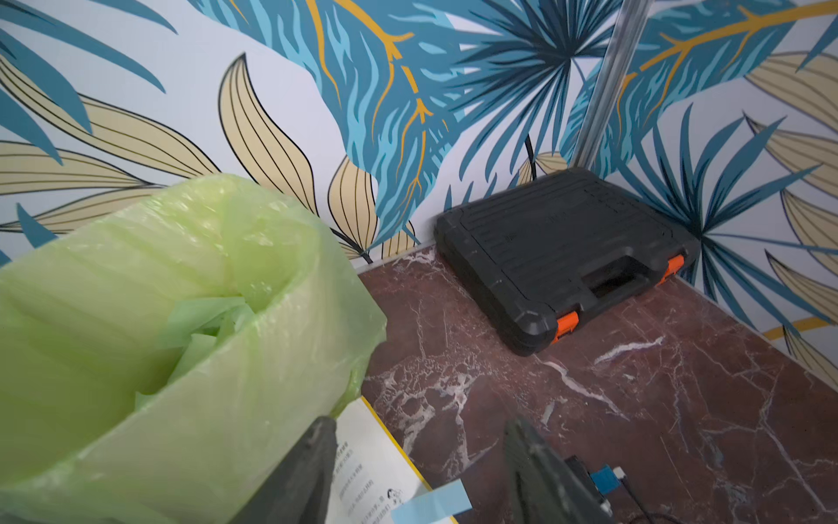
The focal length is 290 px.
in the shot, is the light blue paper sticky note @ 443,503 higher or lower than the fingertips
The light blue paper sticky note @ 443,503 is lower in the shot.

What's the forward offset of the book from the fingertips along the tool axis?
The forward distance from the fingertips along the tool axis to the book is 8.9 centimeters.

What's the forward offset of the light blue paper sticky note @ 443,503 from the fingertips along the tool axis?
The forward distance from the fingertips along the tool axis to the light blue paper sticky note @ 443,503 is 6.4 centimeters.

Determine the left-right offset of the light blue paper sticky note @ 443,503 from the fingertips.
The lateral shift required before the jaws line up with the light blue paper sticky note @ 443,503 is 2.1 centimeters to the right.

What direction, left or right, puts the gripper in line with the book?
The book is positioned to the gripper's left.

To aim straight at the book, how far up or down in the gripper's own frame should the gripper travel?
Measured in the wrist cam image, the book's vertical distance from the end effector's aim line is 19.4 centimeters down.

